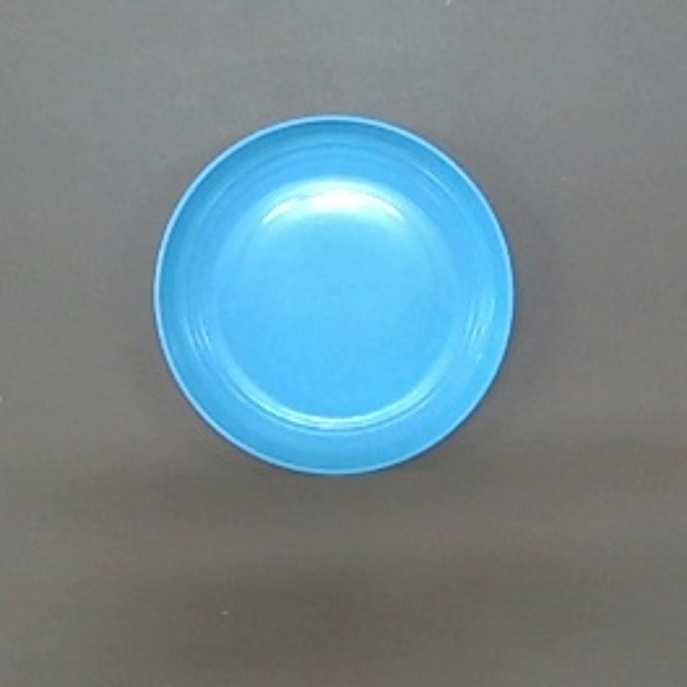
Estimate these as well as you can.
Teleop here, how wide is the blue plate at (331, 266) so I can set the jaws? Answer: Around 195 mm across.
